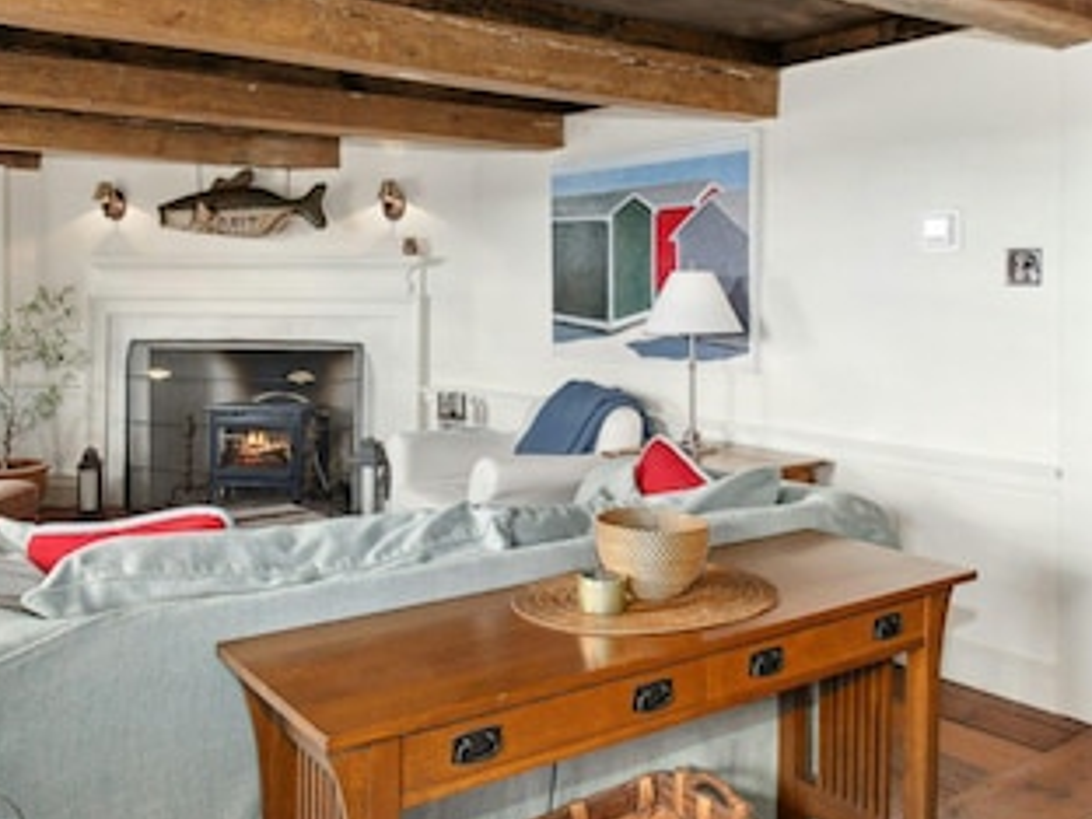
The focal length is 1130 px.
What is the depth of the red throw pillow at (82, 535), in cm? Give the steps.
Edges: (25, 558), (223, 510)
True size ≈ 35.8 cm
Apparent size = √((223 − 25)² + (558 − 510)²) = 204 px
Depth = focal length × true size ÷ apparent size = 1130 × 35.8 ÷ 204 = 198.3 cm
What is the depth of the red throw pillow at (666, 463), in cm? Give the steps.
Edges: (632, 478), (708, 478)
True size ≈ 19.7 cm
Apparent size = 708 − 632 = 76 px
Depth = focal length × true size ÷ apparent size = 1130 × 19.7 ÷ 76 = 292.9 cm
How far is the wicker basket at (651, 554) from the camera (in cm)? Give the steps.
Edges: (594, 543), (710, 543)
True size ≈ 19.0 cm
Apparent size = 710 − 594 = 116 px
Depth = focal length × true size ÷ apparent size = 1130 × 19.0 ÷ 116 = 185.1 cm
